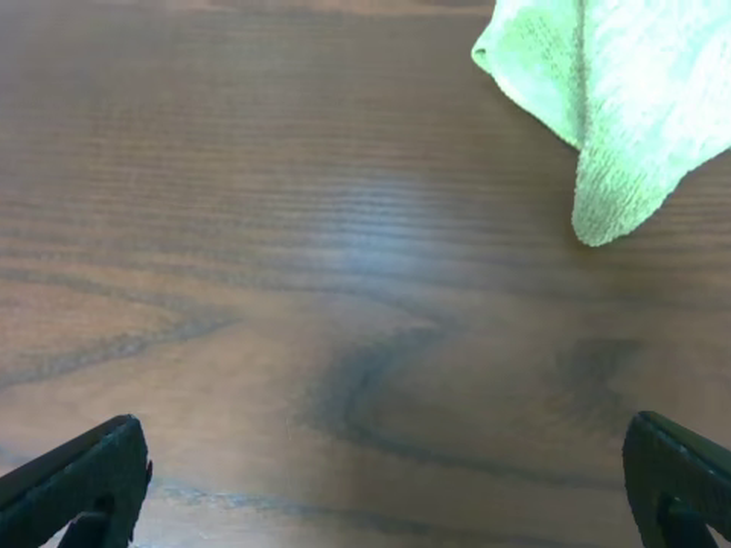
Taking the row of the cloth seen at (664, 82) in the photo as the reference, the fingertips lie below it.
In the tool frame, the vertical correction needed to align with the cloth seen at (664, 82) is 2.3 inches up.
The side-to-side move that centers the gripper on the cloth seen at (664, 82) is 4.2 inches to the right.
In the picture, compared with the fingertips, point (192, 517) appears lower.
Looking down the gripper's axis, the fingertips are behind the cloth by 5.0 inches.
